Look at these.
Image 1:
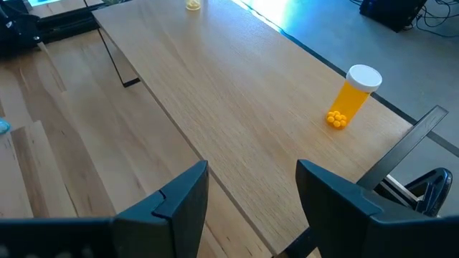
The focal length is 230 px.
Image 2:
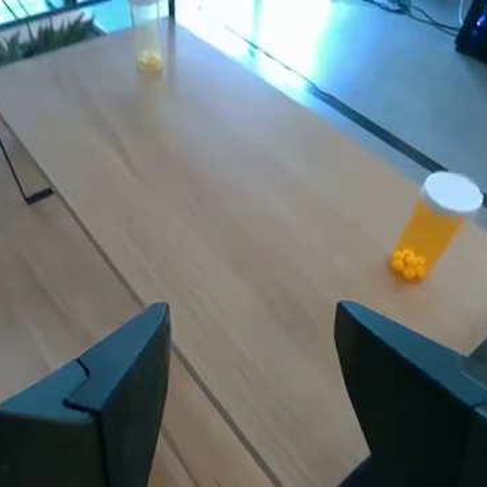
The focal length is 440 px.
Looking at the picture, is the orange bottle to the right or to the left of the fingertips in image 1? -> right
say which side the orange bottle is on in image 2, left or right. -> right
